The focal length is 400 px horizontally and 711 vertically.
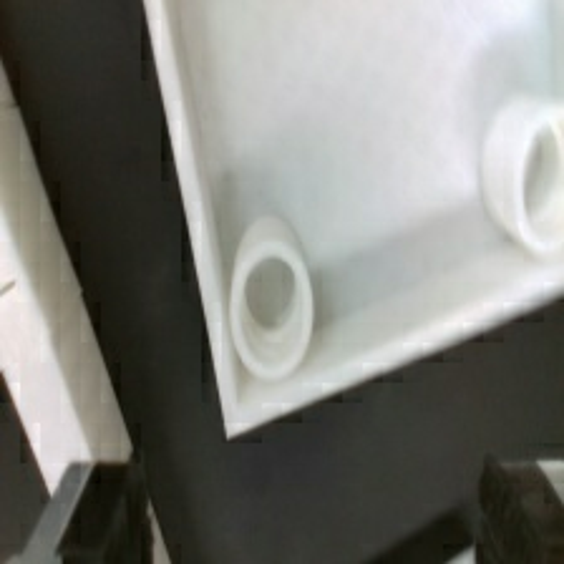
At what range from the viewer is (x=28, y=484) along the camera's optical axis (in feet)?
0.627

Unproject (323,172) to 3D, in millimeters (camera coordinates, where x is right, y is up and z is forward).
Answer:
(16, 26, 174)

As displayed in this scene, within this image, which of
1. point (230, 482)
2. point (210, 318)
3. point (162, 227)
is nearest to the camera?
point (210, 318)

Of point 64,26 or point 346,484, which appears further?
point 346,484

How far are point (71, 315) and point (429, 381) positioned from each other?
0.540 ft

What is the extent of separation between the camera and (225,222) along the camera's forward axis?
0.569 ft

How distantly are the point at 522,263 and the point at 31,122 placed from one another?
8.14 inches

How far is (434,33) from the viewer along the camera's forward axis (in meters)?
0.169

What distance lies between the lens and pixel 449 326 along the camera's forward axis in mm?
159

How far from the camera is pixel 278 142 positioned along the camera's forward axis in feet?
0.559

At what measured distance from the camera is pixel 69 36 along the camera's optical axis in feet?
0.527

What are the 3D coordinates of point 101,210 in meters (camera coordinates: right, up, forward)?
(-0.080, 0.016, 0.173)

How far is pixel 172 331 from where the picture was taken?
0.184m

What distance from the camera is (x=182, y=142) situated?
0.142 metres

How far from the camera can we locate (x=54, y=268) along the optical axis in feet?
0.536

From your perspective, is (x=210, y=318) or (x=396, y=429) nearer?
(x=210, y=318)

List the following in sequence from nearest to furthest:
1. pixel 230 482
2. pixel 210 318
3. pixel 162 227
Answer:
pixel 210 318
pixel 162 227
pixel 230 482

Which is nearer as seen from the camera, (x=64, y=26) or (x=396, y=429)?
(x=64, y=26)

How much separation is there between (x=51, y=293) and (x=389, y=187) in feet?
0.466

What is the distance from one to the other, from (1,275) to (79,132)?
4.4 cm

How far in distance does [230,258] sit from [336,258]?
0.156ft

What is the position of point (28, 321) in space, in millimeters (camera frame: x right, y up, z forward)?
(-96, -9, 149)

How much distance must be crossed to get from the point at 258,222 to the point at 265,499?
83 millimetres
